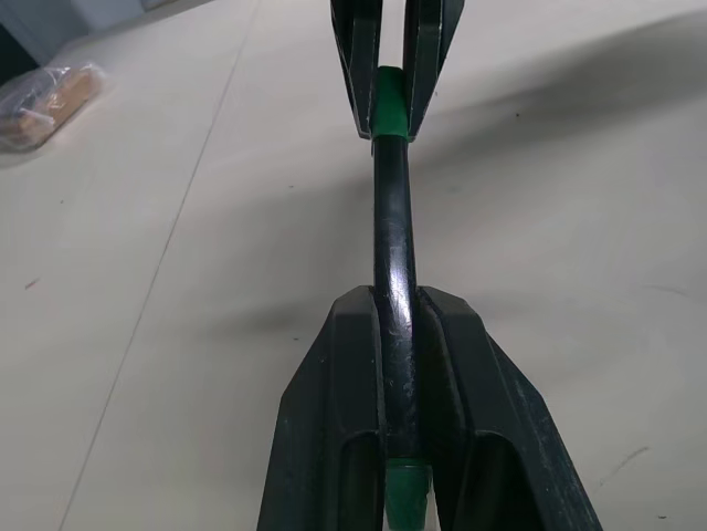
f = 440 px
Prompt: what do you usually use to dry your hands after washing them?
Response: a towel

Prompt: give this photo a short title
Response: gripper holding a rod

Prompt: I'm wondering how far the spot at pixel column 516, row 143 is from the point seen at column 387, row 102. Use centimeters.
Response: They're about 14.2 centimetres apart.

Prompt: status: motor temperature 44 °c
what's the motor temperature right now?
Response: the motor temperature is 44 °c.

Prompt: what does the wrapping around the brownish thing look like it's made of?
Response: clear plastic

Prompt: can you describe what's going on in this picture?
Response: a black rod with green ends is held between dark gripper jaws over a pale, slightly marked surface. another pair of dark jaws is at the far end of the rod, and soft shadows fall across the surface. off to the upper left there's something brownish in clear wrapping.

